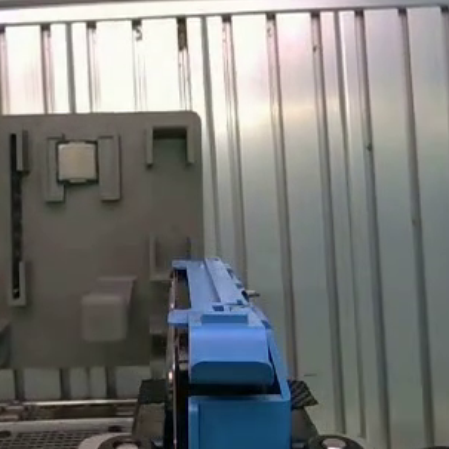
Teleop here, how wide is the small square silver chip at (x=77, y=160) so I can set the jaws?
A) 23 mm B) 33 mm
B)
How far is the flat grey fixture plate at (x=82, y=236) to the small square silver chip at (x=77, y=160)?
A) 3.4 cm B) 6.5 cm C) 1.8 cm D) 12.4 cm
B)
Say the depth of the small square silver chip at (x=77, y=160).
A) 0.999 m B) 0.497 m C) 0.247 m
B)
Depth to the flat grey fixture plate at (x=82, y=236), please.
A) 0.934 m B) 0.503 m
B)
